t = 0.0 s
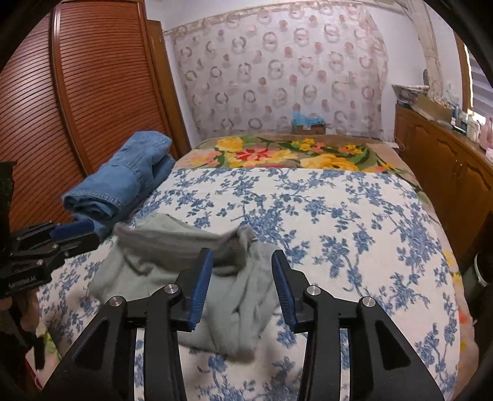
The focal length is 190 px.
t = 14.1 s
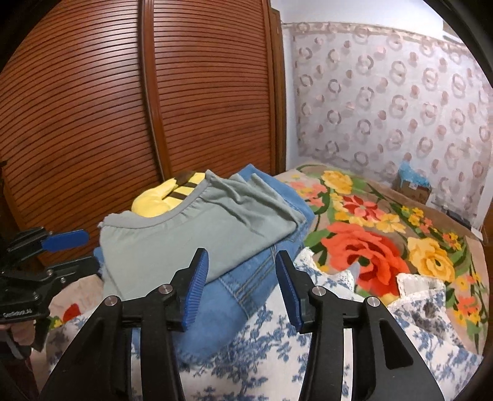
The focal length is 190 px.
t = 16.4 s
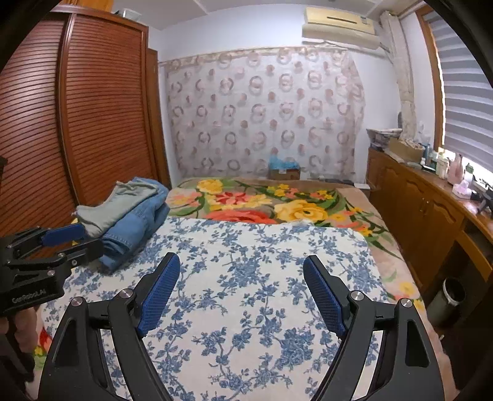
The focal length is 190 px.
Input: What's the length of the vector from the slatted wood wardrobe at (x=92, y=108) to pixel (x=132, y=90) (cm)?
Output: 37 cm
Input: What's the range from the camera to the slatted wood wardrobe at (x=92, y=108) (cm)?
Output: 70 cm
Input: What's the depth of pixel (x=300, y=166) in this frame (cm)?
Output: 204 cm
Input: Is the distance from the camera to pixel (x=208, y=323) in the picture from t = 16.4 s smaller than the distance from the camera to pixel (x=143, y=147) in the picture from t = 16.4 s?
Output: yes
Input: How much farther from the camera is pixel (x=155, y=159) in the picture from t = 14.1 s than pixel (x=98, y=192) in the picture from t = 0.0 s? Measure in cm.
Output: 44 cm
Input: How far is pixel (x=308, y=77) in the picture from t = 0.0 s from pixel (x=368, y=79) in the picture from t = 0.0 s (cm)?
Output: 63 cm
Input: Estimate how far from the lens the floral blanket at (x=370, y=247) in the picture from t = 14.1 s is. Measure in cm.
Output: 61 cm
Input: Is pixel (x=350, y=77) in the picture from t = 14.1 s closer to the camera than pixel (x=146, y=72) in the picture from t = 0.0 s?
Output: no
